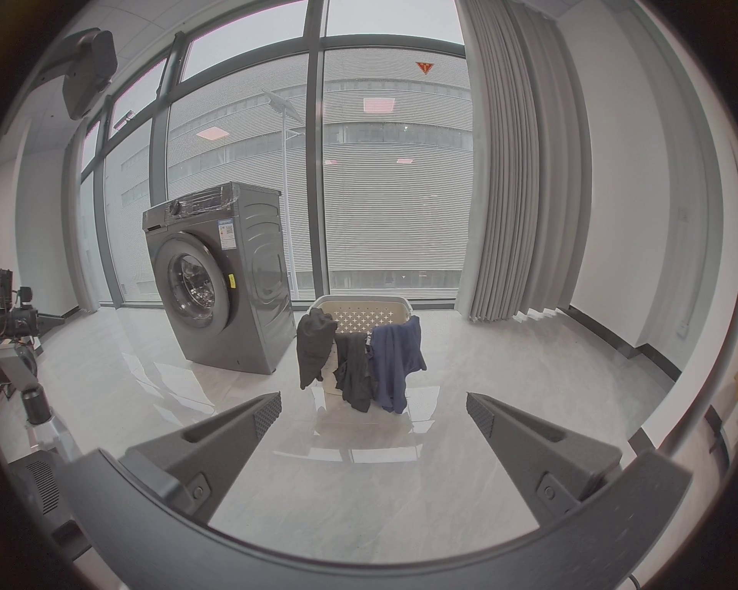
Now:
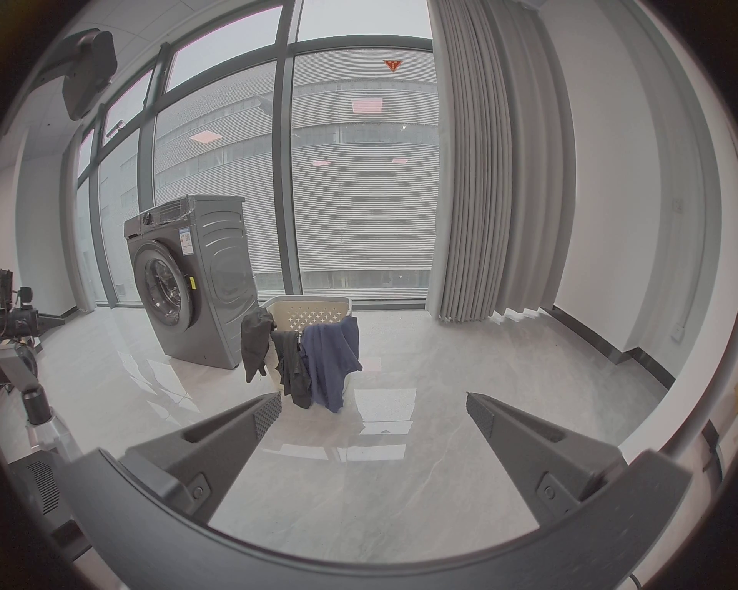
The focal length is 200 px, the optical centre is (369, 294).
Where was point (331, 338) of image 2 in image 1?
[403, 339]
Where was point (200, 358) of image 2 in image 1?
[231, 363]
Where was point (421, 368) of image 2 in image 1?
[464, 366]
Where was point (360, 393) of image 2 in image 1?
[414, 392]
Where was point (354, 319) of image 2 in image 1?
[417, 319]
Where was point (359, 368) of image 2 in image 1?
[423, 368]
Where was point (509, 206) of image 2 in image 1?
[536, 210]
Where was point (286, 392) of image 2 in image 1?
[345, 396]
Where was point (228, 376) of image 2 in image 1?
[266, 381]
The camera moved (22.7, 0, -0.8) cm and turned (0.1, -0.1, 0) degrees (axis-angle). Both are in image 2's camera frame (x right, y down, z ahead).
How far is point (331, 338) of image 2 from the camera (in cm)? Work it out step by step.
In image 1: (403, 339)
Lens distortion: small
With the camera's turn undone = (403, 339) rotated by (-0.1, 0.1, 0) degrees = (403, 339)
Disparity in x = 403 - 331 = 72 px
Pixels from centre = 403 - 369 = 34 px
Depth = (focal length × move right - pixels from centre × move ahead) / disparity = (200 × 22.7 - 34 × (-0.8)) / 72 = (4540 - (-27.2)) / 72 = 4567.2 / 72 = 63.4 cm
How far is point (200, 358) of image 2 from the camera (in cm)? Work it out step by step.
In image 1: (231, 363)
Lens distortion: too large to triangulate
Depth ≈ 83.6 cm
